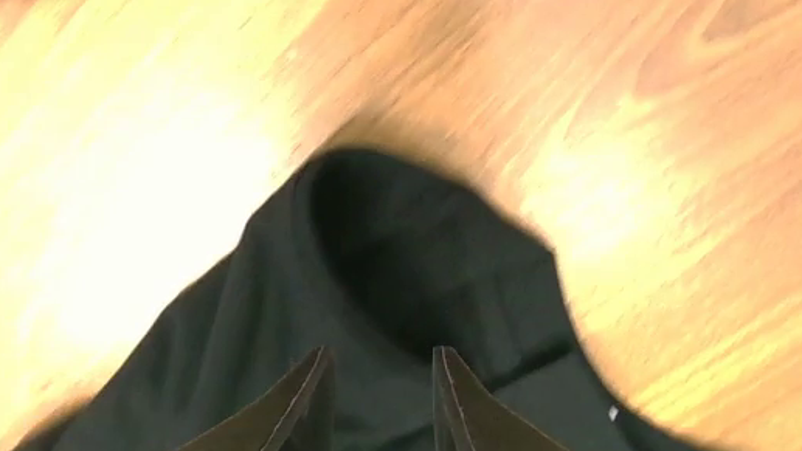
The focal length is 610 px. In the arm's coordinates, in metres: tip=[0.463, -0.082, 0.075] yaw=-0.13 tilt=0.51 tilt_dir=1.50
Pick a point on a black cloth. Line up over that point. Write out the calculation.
Black cloth: at (379, 262)
Where the gripper would land: (392, 288)
Error right in the picture ≈ -0.004 m
Error up in the picture ≈ 0.010 m
Picture right, in the arm's axes = (cos(yaw), sin(yaw)) = (cos(-0.13), sin(-0.13)) = (0.992, -0.130)
Picture up, in the arm's axes = (-sin(yaw), cos(yaw)) = (0.130, 0.992)
Move = error right · picture right + error up · picture up = -0.004 · (0.992, -0.130) + 0.010 · (0.130, 0.992) = (-0.003, 0.010) m
New position = tip + move = (0.463, -0.082) + (-0.003, 0.010) = (0.460, -0.072) m
Distance to move = √((-0.003)² + 0.010²) = 0.010 m
Lined up before the move (within 0.02 m)? 0.010 < 0.02, so yes
